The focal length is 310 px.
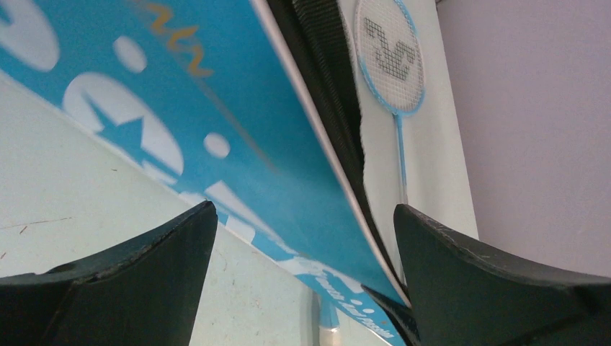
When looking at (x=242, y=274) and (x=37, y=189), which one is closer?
(x=37, y=189)

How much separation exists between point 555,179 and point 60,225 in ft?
2.637

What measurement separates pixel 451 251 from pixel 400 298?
5.61 inches

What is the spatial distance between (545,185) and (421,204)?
0.306 m

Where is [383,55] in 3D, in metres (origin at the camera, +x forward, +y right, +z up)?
(0.538, 0.132, 0.207)

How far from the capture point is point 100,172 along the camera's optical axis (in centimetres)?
25.8

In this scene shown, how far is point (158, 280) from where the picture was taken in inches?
3.64

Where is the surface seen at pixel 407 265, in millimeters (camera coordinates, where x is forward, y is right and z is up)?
(126, 41, -37)

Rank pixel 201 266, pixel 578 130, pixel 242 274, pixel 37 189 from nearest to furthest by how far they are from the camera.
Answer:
pixel 201 266
pixel 37 189
pixel 242 274
pixel 578 130

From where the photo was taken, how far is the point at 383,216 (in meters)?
0.485

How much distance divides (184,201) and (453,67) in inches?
28.49

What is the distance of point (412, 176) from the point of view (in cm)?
55.0

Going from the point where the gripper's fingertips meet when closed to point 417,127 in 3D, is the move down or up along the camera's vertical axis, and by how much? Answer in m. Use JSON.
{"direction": "up", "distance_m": 0.106}

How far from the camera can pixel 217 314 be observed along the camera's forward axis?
0.303 meters

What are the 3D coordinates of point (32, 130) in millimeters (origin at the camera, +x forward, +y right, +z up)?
(234, -209, 33)

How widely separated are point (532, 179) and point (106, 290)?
0.793 m

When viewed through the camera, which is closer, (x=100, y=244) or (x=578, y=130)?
(x=100, y=244)

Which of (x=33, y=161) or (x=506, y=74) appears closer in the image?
(x=33, y=161)

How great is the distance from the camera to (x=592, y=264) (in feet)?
1.973

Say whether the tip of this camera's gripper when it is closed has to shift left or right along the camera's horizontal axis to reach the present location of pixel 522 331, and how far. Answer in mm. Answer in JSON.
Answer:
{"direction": "right", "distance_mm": 46}

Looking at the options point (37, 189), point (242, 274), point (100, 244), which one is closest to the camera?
point (37, 189)

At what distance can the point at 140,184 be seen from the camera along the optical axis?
276 millimetres

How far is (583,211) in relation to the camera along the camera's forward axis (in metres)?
0.601

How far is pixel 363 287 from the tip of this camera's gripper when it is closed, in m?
0.122

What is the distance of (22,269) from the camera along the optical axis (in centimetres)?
22.0

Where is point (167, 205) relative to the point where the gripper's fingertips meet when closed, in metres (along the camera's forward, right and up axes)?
(0.138, -0.128, -0.011)

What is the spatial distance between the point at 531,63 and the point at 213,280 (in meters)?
0.732
